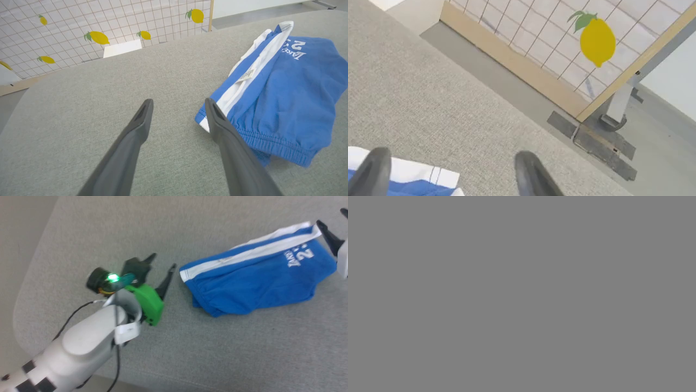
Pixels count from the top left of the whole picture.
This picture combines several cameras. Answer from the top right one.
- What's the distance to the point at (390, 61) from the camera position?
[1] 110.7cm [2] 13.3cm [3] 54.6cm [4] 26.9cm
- [4] 26.9cm
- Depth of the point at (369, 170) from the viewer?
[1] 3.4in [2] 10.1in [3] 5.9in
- [1] 3.4in
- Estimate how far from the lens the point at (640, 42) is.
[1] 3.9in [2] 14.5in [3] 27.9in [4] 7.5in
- [3] 27.9in
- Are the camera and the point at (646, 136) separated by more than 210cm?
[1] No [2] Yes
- [1] No
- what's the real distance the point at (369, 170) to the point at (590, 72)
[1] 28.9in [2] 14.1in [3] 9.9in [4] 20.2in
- [1] 28.9in
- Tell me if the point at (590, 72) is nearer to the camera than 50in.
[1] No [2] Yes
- [2] Yes
